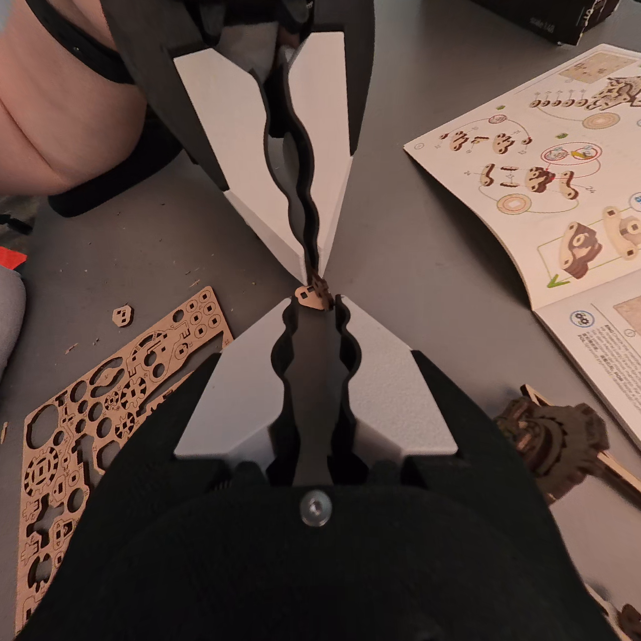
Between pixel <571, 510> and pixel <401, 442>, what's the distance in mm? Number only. 99
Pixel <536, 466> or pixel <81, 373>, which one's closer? pixel <536, 466>
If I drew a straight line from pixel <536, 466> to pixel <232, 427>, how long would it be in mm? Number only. 88
